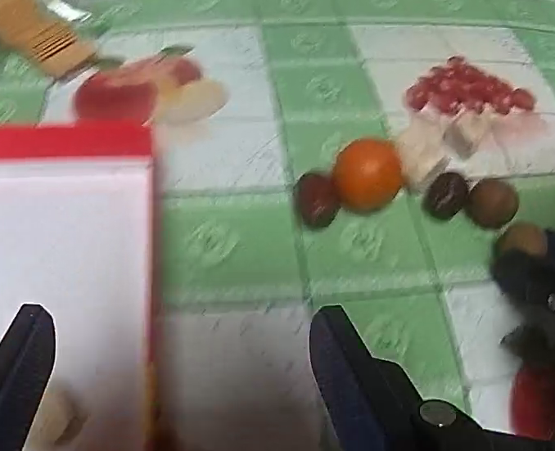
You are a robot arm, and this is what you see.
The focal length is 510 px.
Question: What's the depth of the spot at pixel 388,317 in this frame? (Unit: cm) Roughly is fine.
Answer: Maybe 20 centimeters.

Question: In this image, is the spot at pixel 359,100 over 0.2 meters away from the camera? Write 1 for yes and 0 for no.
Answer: 1

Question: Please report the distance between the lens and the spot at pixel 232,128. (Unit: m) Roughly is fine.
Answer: It's 0.26 meters away.

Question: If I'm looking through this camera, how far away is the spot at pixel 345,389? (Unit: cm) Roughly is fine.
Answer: The spot at pixel 345,389 sits about 9 centimeters away.

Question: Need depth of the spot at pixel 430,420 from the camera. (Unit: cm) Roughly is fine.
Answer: That's 8 centimeters.

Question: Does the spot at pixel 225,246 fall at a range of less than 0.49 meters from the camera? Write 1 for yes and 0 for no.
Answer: 1

